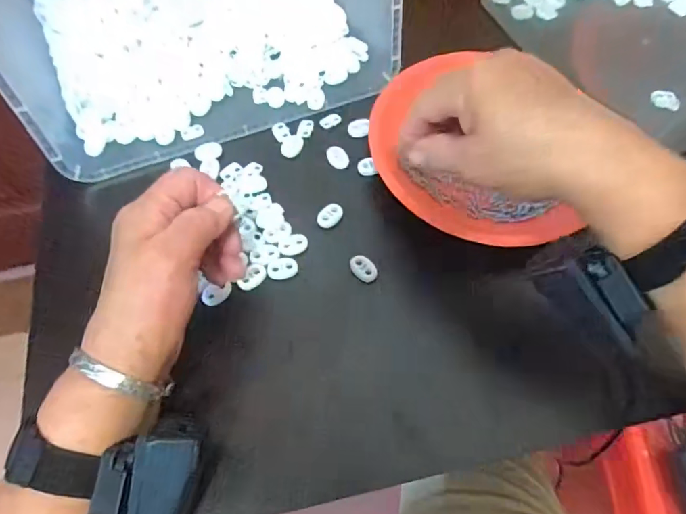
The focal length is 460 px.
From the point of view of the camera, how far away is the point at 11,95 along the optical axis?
313 millimetres

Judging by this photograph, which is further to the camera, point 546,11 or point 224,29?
point 546,11

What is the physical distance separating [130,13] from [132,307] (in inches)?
11.77

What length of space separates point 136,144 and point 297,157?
0.135 metres

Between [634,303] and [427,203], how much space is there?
0.537ft

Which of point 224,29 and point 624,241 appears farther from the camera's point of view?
point 224,29

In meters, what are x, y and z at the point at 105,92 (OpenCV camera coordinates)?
(-0.203, -0.140, 0.396)

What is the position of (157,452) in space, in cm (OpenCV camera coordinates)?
(-8.8, 9.3, 22.0)

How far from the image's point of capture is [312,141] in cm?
40.2

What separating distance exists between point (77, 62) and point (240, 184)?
174 millimetres

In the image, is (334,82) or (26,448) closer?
(26,448)

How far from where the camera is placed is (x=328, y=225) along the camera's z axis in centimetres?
36.5

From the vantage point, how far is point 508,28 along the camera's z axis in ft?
1.538

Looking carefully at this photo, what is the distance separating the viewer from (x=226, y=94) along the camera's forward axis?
41.5 cm

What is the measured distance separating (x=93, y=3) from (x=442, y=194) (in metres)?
0.331

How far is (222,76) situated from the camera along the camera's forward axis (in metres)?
0.420

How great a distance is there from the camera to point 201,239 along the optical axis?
24.5 cm

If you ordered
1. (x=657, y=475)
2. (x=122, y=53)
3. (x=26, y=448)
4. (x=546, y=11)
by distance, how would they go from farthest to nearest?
(x=657, y=475), (x=546, y=11), (x=122, y=53), (x=26, y=448)

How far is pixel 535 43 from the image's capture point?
457 millimetres

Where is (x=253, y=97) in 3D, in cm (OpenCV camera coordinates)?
(-8.0, -14.2, 41.5)

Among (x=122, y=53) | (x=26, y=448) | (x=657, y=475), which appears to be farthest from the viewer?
(x=657, y=475)

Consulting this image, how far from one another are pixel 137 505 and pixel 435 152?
0.251m

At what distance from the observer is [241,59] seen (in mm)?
429
